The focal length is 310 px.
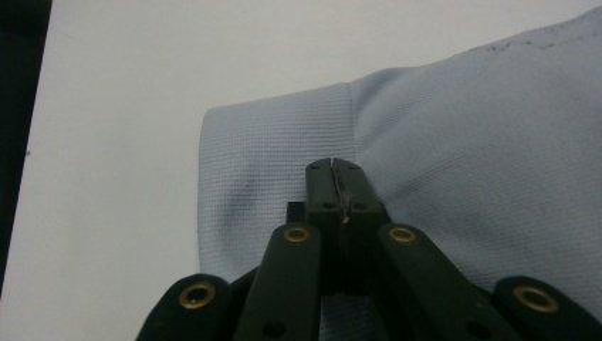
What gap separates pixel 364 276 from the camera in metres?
0.08

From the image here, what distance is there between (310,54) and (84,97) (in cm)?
12.0

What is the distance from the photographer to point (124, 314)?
112 millimetres

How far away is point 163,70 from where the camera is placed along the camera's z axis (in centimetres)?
16.3

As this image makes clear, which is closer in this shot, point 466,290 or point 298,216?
point 466,290

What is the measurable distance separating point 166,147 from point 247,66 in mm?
58

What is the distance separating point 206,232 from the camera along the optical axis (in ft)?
0.40

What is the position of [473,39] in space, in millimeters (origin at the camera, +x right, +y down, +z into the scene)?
(88, -66, 156)

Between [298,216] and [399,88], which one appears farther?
[399,88]

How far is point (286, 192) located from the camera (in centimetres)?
10.4

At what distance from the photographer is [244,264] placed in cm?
9.5

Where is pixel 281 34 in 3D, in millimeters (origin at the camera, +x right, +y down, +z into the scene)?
(-10, -74, 167)

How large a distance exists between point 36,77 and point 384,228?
203 mm

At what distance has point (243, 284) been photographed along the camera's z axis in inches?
2.59

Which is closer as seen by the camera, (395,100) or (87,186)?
(395,100)

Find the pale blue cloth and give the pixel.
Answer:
(453, 142)

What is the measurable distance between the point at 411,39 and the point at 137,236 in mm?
159

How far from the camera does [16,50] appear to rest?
180mm
